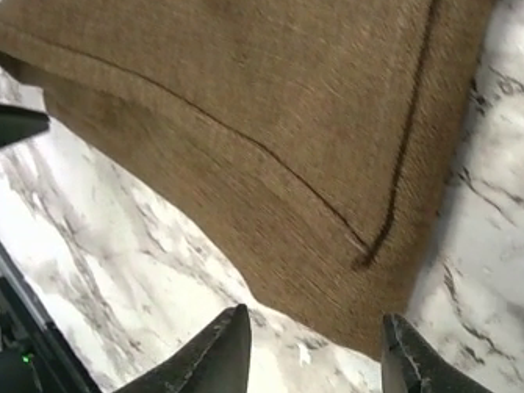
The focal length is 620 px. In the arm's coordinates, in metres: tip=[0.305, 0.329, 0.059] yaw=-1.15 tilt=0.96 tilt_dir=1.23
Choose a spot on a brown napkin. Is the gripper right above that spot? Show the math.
Brown napkin: pixel (257, 35)
Where the gripper would land: (401, 294)
Gap right in the image ≈ -0.055 m
Gap up in the image ≈ 0.072 m
Image right, in the arm's axes = (cos(yaw), sin(yaw)) = (cos(-1.15), sin(-1.15)) = (0.408, -0.913)
Image up, in the arm's axes = (-sin(yaw), cos(yaw)) = (0.913, 0.408)
Move = gap right * image right + gap up * image up = -0.055 * (0.408, -0.913) + 0.072 * (0.913, 0.408) = (0.043, 0.080) m
New position = tip + move = (0.305, 0.329) + (0.043, 0.080) = (0.348, 0.409) m
Distance to move = sqrt(0.043^2 + 0.080^2) = 0.091 m
Lined up (within 0.02 m)? 0.091 >= 0.02, so no
